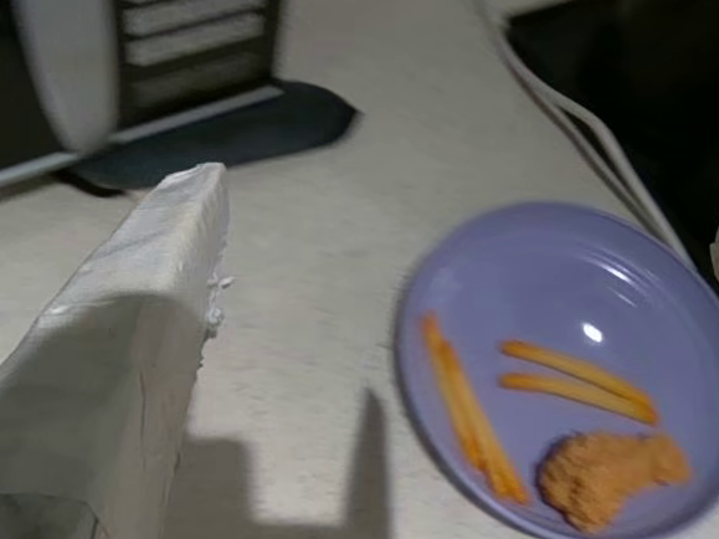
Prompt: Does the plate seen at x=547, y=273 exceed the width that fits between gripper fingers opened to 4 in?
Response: yes

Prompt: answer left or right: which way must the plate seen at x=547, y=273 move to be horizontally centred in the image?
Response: left

